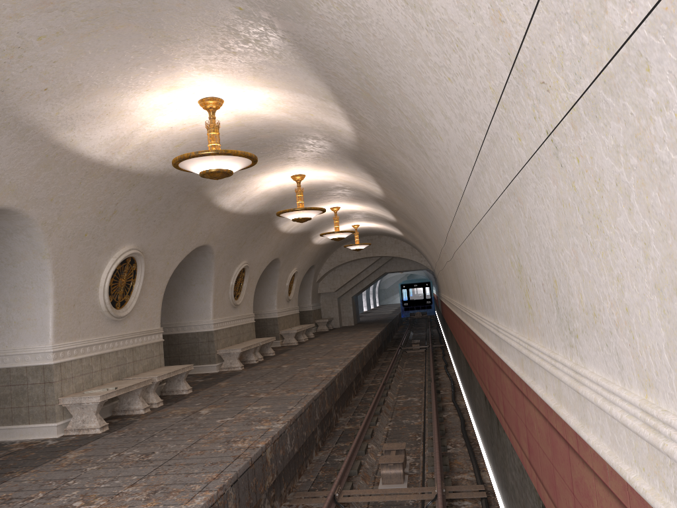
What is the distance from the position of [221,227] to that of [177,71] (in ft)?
22.0

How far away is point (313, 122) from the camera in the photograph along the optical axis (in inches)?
300

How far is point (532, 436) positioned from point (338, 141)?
18.7 feet

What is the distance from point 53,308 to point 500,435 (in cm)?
596

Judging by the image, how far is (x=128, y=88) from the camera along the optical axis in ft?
20.5

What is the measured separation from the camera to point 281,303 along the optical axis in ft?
66.9

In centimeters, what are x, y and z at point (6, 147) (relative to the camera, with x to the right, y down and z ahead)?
(-337, -109, 596)

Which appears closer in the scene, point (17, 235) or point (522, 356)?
point (522, 356)

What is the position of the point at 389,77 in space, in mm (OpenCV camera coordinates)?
(344, -1184, 3941)

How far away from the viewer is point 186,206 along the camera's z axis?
410 inches

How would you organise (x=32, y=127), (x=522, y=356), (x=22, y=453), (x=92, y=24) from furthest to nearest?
(x=22, y=453) → (x=32, y=127) → (x=92, y=24) → (x=522, y=356)

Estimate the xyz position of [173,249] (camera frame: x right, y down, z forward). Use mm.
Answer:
(-3114, -81, 11070)

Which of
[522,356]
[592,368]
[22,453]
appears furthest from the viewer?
[22,453]

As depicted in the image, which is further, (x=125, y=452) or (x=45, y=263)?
(x=45, y=263)

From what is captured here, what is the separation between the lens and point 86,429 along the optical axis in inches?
310

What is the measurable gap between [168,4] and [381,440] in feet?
27.3

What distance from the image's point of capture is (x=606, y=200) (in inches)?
56.9

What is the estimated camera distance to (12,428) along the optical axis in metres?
7.92

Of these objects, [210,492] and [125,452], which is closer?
[210,492]

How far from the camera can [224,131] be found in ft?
27.2

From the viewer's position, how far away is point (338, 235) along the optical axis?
1623cm

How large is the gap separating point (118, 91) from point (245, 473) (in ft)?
13.6

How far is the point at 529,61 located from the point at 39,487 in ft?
19.1
